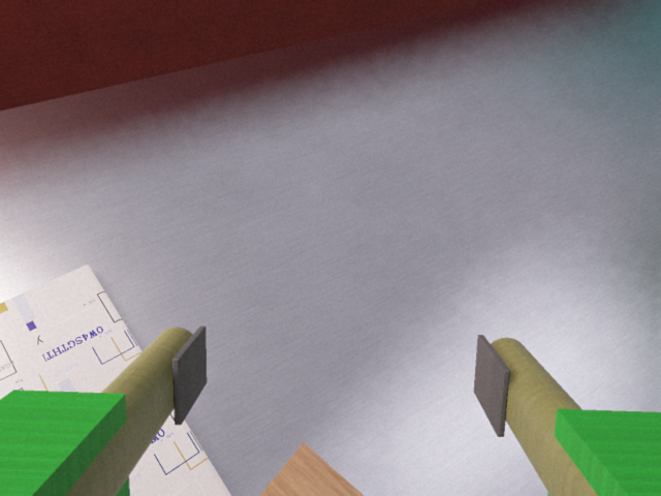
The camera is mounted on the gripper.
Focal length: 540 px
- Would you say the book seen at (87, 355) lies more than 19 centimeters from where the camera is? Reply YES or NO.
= YES
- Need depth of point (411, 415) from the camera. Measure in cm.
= 35.4
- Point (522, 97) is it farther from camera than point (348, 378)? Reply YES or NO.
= YES
